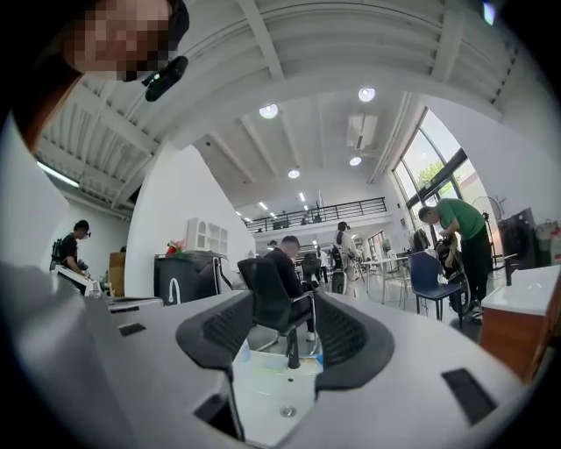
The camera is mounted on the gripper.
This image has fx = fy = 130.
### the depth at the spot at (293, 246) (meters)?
Its depth is about 1.405 meters.

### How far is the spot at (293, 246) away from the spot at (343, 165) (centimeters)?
Close to 734.4 centimeters.

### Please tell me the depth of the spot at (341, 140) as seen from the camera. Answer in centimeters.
Roughly 538.9 centimeters.

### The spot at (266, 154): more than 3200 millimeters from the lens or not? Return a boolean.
true

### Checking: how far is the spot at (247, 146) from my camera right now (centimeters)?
Roughly 570.7 centimeters from the viewpoint.

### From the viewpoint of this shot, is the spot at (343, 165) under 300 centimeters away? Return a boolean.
false

